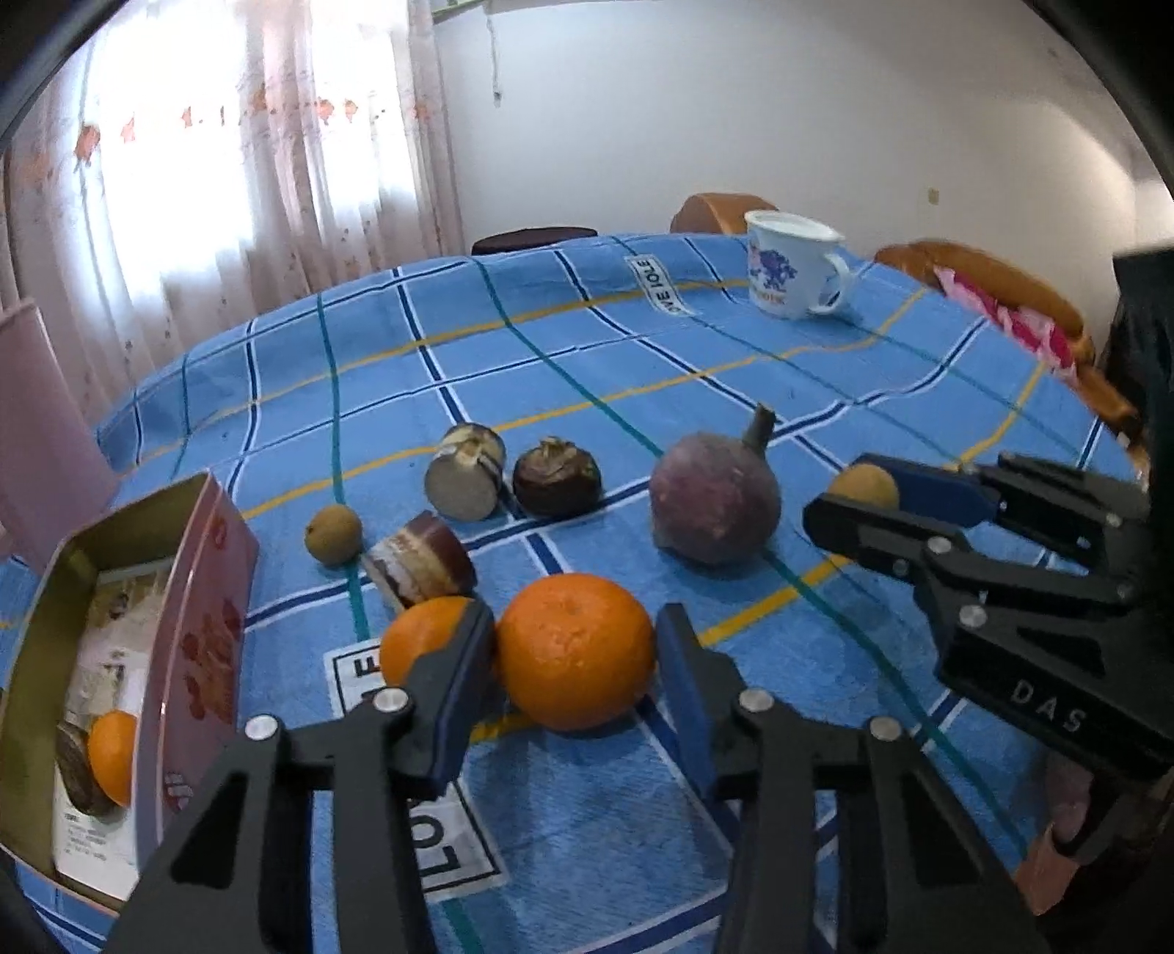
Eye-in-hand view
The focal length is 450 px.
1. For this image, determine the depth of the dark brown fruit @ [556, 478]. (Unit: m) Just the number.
0.183
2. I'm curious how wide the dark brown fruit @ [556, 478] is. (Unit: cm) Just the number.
3.7
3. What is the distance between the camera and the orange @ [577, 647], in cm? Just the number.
10.9
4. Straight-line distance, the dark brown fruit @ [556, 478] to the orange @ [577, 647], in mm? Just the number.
88
